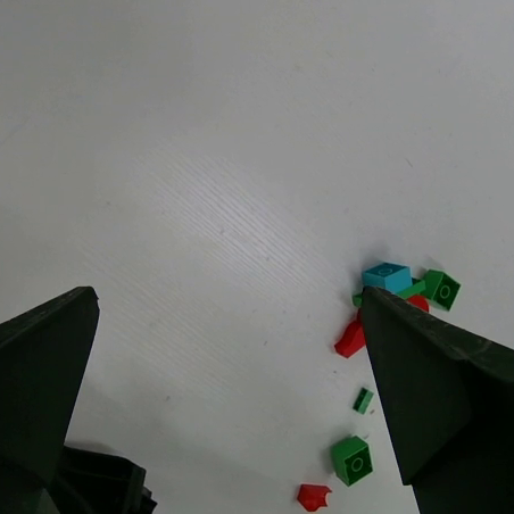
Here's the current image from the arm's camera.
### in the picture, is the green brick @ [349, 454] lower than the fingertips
yes

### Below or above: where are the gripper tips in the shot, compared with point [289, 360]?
above

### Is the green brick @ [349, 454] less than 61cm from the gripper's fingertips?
yes

